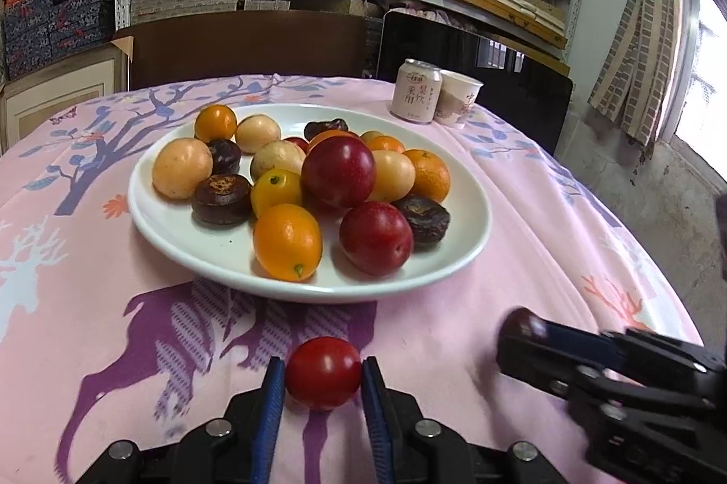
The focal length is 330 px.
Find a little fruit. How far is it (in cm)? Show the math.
Location: (377, 241)
Edge pixels: (356, 206), (396, 269)
Apparent size = √((396 − 356)² + (269 − 206)²) = 75 px
Actual size ≈ 3.8 cm
Distance from the camera = focal length × actual size / apparent size = 330 × 3.8 / 75 = 16.7 cm
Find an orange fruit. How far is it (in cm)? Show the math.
Location: (286, 234)
Edge pixels: (253, 242), (321, 242)
Apparent size = 321 − 253 = 68 px
Actual size ≈ 3.3 cm
Distance from the camera = focal length × actual size / apparent size = 330 × 3.3 / 68 = 16.0 cm
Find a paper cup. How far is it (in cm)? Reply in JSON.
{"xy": [459, 91], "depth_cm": 38.2}
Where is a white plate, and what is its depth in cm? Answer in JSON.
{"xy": [216, 253], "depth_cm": 17.8}
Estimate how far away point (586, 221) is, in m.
0.284
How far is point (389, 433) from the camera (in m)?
0.081
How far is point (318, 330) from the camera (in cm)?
16.4
